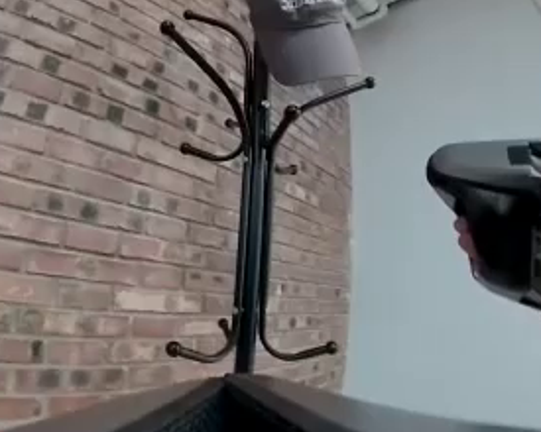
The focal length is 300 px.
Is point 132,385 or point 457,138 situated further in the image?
point 457,138

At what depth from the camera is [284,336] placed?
99.2 cm

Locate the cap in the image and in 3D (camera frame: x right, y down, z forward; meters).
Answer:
(298, 0), at (0.044, -0.286, 0.352)

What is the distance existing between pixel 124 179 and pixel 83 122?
0.159 meters

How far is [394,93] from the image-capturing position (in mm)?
1498

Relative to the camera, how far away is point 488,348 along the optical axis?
1.035 m

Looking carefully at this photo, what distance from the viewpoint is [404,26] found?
152.2 centimetres

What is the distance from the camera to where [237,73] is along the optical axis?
0.959 meters

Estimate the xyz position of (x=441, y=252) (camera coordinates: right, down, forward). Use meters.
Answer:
(0.752, 0.152, 1.234)

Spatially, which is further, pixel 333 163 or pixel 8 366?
pixel 333 163

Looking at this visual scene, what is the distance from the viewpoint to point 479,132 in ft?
4.048

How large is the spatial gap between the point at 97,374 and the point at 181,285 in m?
0.289

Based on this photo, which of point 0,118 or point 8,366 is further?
point 0,118

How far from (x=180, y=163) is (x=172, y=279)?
0.302 metres

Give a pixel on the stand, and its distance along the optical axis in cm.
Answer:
(248, 238), 48.2 cm

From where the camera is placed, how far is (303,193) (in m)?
1.171

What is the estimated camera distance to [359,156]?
1.539 meters

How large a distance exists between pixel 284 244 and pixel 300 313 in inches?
10.60

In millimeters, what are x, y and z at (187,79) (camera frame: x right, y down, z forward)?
(-230, -399, 795)
